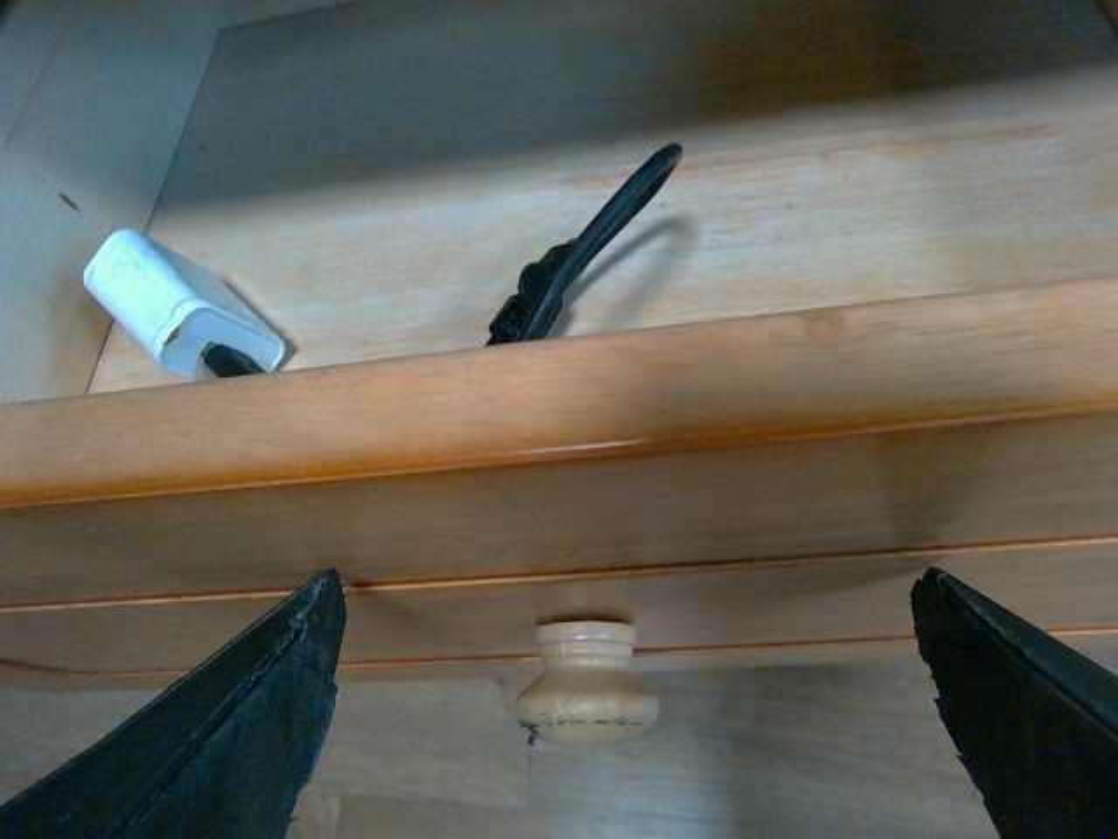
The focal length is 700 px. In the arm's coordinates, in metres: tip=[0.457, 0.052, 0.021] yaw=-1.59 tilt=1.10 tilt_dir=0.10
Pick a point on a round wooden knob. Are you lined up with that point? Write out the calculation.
Round wooden knob: at (586, 679)
Spot straight below the gripper: (614, 584)
Error right in the picture ≈ -0.008 m
Error up in the picture ≈ -0.008 m
Picture right, in the arm's axes = (cos(yaw), sin(yaw)) = (cos(-1.59), sin(-1.59)) = (-0.019, -1.000)
Picture up, in the arm's axes = (-sin(yaw), cos(yaw)) = (1.000, -0.019)
Move = error right × picture right + error up × picture up = -0.008 × (-0.019, -1.000) + (-0.008) × (1.000, -0.019) = (-0.008, 0.008) m
Target = tip + move = (0.457, 0.052) + (-0.008, 0.008) = (0.449, 0.060) m
Length of the move = √((-0.008)² + 0.008²) = 0.011 m
Lined up (within 0.02 m)? 0.011 < 0.02, so yes
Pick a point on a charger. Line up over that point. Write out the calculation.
Charger: at (177, 306)
Spot straight below the gripper: (614, 584)
Error right in the picture ≈ -0.126 m
Error up in the picture ≈ 0.099 m
Picture right, in the arm's axes = (cos(yaw), sin(yaw)) = (cos(-1.59), sin(-1.59)) = (-0.019, -1.000)
Picture up, in the arm's axes = (-sin(yaw), cos(yaw)) = (1.000, -0.019)
Move = error right × picture right + error up × picture up = -0.126 × (-0.019, -1.000) + 0.099 × (1.000, -0.019) = (0.101, 0.124) m
Target = tip + move = (0.457, 0.052) + (0.101, 0.124) = (0.558, 0.176) m
Length of the move = √(0.101² + 0.124²) = 0.160 m
Lined up before the move (within 0.02 m)? 0.160 ≥ 0.02, so no
